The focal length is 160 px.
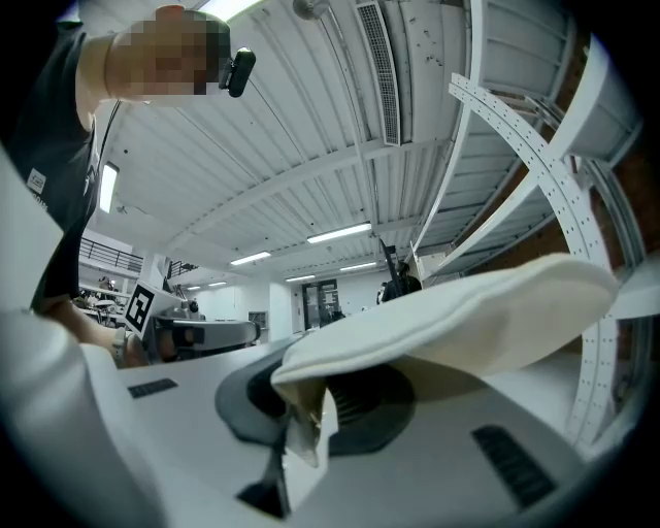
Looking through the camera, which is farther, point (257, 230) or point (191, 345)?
point (257, 230)

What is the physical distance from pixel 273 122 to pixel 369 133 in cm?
102.8

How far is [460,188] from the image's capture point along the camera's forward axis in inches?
33.43

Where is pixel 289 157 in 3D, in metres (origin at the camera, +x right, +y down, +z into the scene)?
(-0.408, -1.269, 1.628)

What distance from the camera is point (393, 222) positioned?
3.191 metres

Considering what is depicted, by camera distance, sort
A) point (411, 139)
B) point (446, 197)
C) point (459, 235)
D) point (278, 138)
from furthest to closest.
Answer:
point (459, 235), point (278, 138), point (411, 139), point (446, 197)

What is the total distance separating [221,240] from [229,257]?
38.96 inches

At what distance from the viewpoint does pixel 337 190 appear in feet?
7.461

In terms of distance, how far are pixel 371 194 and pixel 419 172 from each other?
802 millimetres

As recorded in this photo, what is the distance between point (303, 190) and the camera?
220.8 cm

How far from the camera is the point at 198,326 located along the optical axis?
138 mm

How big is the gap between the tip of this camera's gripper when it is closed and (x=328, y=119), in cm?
188.1

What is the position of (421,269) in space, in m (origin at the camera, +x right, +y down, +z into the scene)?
(1.248, 0.082, 1.793)

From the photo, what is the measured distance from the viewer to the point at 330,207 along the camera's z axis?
2672 mm

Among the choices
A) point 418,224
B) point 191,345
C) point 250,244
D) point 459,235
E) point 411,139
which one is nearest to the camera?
point 191,345

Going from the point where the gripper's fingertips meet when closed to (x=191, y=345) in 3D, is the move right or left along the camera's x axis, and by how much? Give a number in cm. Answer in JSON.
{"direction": "left", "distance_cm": 14.3}

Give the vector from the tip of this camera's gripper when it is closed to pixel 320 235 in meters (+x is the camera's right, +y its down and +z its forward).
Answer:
(-0.054, -0.558, 2.695)

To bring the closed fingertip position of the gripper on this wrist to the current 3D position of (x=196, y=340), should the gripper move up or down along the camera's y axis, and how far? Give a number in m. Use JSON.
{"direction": "down", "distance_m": 0.034}

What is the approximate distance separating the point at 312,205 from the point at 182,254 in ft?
11.831

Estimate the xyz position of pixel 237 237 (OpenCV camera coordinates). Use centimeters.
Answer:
(-190.2, -56.8, 317.6)

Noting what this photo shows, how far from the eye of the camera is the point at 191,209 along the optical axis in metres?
2.094

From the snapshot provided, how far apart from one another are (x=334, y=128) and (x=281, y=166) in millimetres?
795

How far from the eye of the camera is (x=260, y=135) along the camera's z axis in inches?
51.26

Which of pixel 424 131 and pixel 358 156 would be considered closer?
pixel 424 131

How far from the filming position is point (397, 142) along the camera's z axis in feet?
3.996

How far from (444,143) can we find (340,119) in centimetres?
116.8

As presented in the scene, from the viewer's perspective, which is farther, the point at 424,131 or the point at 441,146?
the point at 441,146
